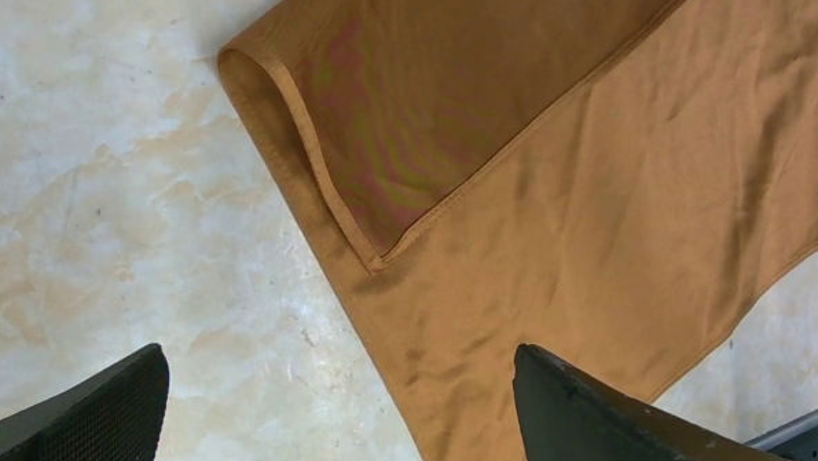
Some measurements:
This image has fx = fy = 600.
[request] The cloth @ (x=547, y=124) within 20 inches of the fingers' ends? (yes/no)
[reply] Yes.
